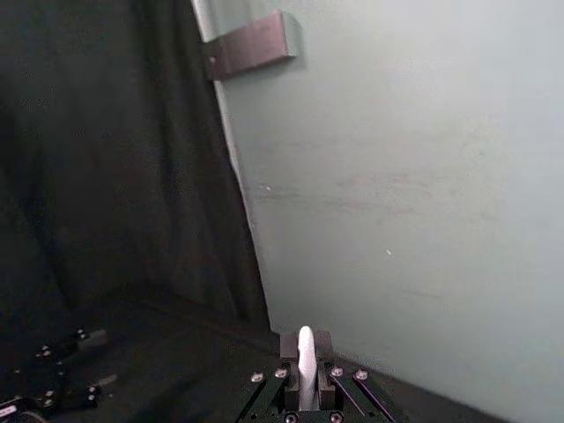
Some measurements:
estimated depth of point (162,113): 87.8 centimetres
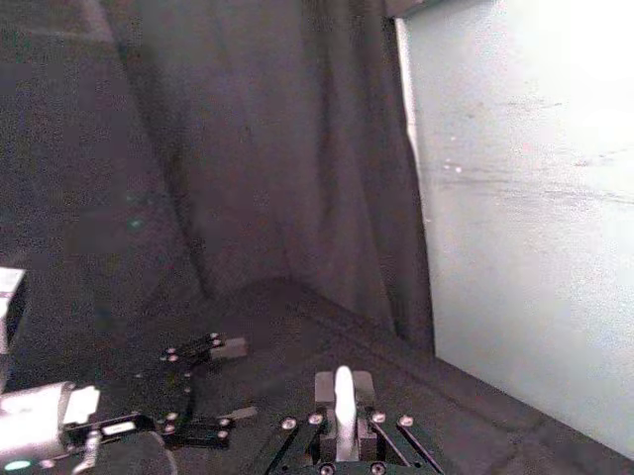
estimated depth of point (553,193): 61.7 centimetres
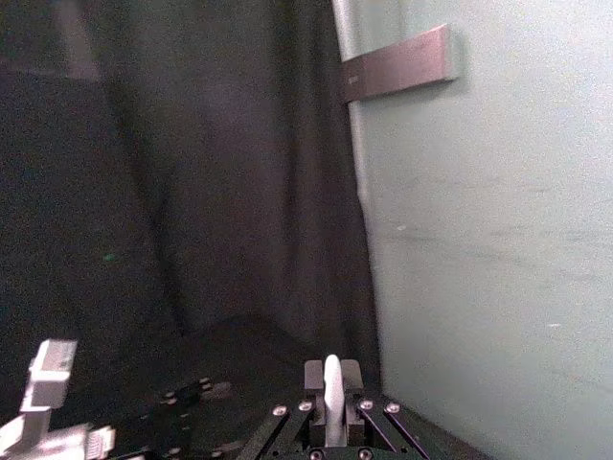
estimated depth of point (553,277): 64.0 centimetres
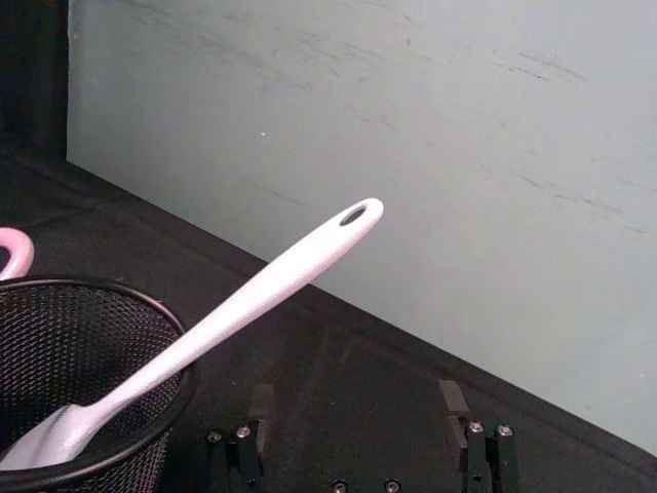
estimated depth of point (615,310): 62.3 centimetres
